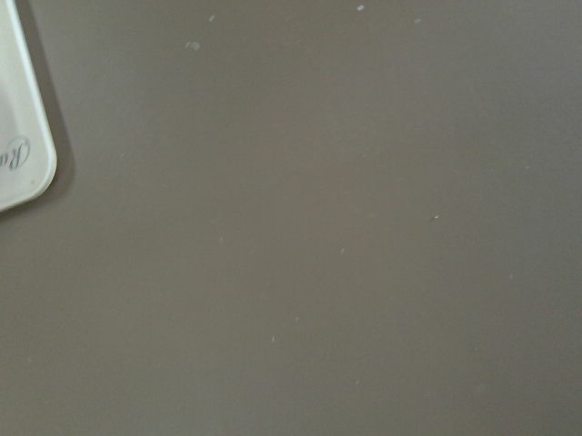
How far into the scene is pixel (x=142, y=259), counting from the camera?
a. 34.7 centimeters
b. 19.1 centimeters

a

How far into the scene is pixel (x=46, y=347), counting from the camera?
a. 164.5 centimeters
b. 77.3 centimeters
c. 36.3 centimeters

c

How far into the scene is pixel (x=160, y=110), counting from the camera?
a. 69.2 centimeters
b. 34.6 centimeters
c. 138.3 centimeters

b

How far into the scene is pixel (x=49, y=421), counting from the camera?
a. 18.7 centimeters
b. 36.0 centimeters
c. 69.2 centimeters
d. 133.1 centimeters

b

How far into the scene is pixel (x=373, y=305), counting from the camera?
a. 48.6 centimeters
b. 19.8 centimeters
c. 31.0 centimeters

c

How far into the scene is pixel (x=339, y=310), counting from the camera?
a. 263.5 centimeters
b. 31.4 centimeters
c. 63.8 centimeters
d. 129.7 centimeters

b

